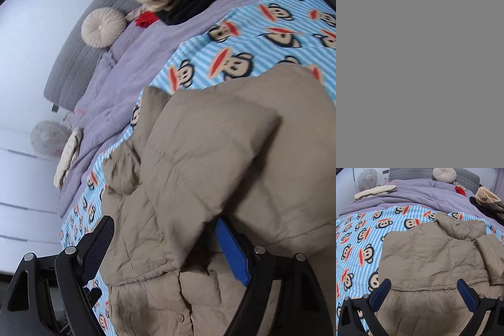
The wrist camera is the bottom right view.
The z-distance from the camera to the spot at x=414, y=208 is 360 millimeters.
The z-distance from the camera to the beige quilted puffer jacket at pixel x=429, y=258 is 204 millimeters.
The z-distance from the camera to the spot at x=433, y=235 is 234 millimeters.
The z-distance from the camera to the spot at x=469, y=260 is 204 millimeters.
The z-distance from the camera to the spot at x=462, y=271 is 184 millimeters.
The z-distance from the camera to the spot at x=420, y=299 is 160 millimeters.
